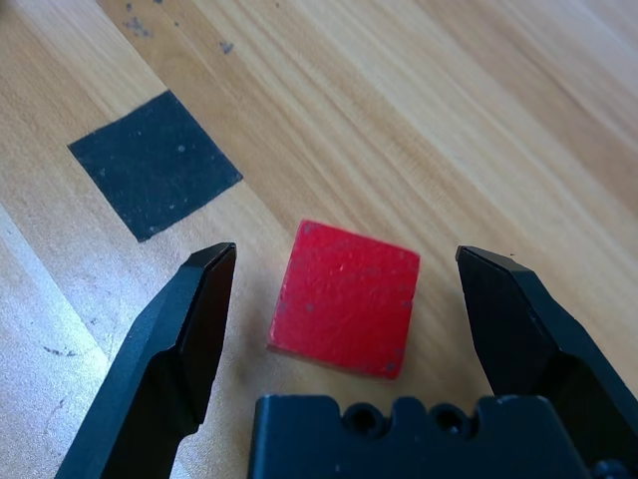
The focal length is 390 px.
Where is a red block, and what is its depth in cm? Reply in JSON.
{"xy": [344, 304], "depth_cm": 13.6}
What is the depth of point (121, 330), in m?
0.136
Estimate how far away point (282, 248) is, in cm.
15.4
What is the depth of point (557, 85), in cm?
20.0
